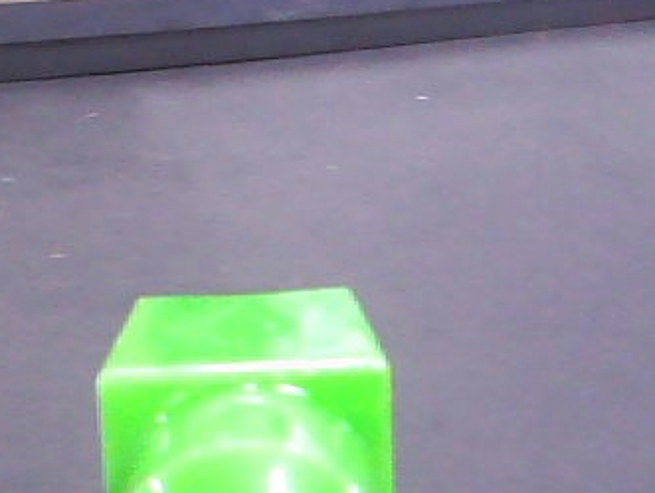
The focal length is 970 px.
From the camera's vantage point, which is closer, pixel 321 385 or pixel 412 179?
pixel 321 385

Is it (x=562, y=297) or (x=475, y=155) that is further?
(x=475, y=155)

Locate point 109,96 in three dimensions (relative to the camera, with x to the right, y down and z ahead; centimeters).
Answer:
(-20.5, -14.2, 91.2)

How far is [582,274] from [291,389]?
0.662m

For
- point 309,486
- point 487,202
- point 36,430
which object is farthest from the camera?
point 487,202

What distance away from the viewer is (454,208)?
80.1 cm

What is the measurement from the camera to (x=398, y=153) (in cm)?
86.9

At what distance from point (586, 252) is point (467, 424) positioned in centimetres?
22.9

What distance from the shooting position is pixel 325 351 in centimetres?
10.9

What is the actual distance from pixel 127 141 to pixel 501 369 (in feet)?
1.278

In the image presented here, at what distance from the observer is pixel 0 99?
0.886 m

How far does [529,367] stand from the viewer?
0.643m

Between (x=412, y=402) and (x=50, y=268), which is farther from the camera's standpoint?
(x=50, y=268)

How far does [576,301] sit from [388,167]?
0.214m

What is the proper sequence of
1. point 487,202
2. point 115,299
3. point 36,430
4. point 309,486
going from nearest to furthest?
point 309,486
point 36,430
point 115,299
point 487,202

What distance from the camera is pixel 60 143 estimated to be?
2.715 ft

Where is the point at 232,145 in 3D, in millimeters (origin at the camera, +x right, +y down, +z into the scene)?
(-83, -88, 852)

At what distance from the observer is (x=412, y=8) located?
104.3 centimetres

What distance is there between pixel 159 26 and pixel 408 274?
38.8 centimetres

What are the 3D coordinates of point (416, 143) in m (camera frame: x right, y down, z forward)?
(0.078, -0.091, 0.885)

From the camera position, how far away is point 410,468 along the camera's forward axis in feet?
1.812

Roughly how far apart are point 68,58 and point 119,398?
87.1 cm

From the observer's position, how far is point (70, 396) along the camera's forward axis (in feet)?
1.888
